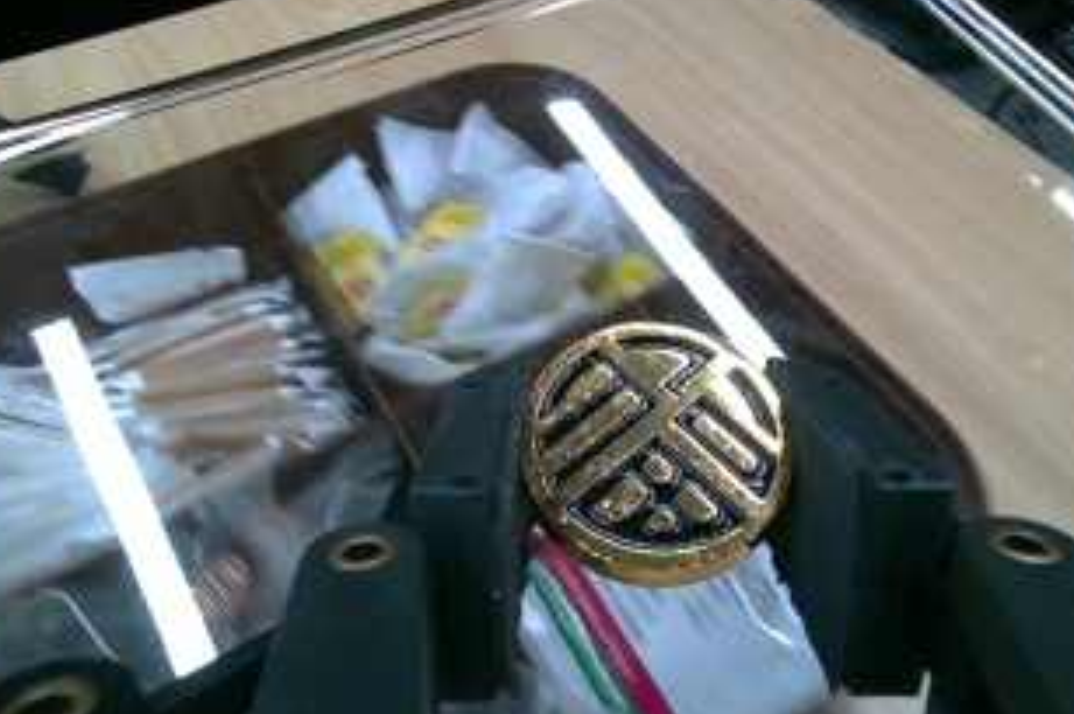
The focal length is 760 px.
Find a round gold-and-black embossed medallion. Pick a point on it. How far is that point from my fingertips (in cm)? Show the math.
Where the fingertips would meet: pixel (639, 408), depth ≈ 11.2 cm
Round gold-and-black embossed medallion: pixel (655, 460), depth ≈ 8.9 cm
Ahead = object depth − fingertip depth = 8.9 − 11.2 = -2.3 cm
Right of the fingertips ≈ 0.0 cm
Down from the fingertips ≈ 0.5 cm
Straight-line distance = √(ahead² + right² + down²) = √((-2.3)² + 0.0² + 0.5²) = 2.4 cm
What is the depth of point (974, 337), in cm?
30.5
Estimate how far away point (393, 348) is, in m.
0.240
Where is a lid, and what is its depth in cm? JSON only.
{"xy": [624, 141], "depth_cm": 28.6}
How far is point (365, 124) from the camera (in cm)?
28.9
